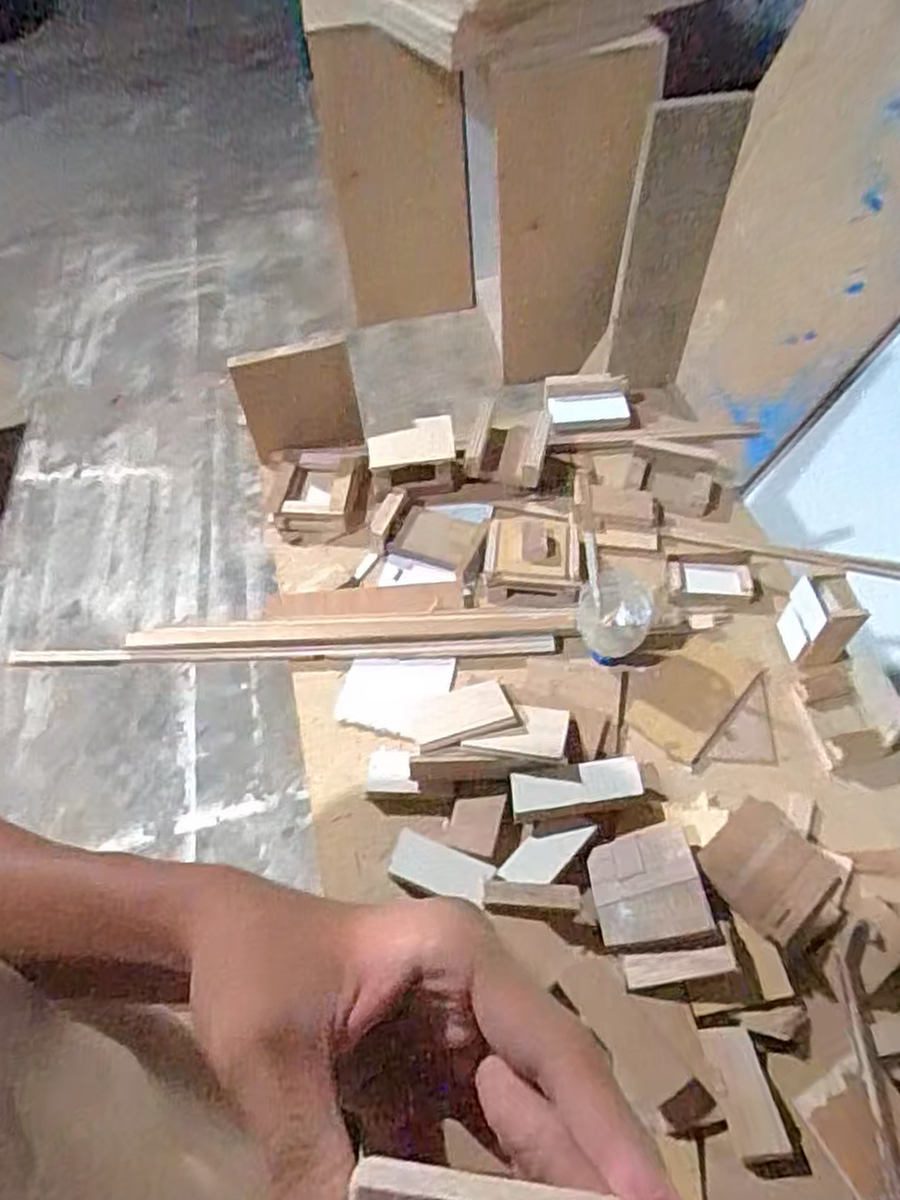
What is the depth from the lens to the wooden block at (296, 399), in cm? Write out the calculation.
Edge pixels: (241, 410), (355, 389)
Real size across the line of sight ~ 13.2 cm
Size in the image = sqrt((355 - 241)**2 + (410 - 389)**2) = 116 px
Focal length ~ 750 px
Distance from the camera = focal length * real size / size in the image = 750 * 13.2 / 116 = 85.3 cm
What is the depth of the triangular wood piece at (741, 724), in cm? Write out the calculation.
Edge pixels: (761, 673), (761, 765)
Real size across the line of sight ~ 8.3 cm
Size in the image = 765 - 673 = 92 px
Distance from the camera = focal length * real size / size in the image = 750 * 8.3 / 92 = 67.7 cm
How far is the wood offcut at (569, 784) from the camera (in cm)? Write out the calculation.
Edge pixels: (511, 800), (642, 778)
Real size across the line of sight ~ 11.1 cm
Size in the image = sqrt((642 - 511)**2 + (800 - 778)**2) = 133 px
Distance from the camera = focal length * real size / size in the image = 750 * 11.1 / 133 = 62.6 cm
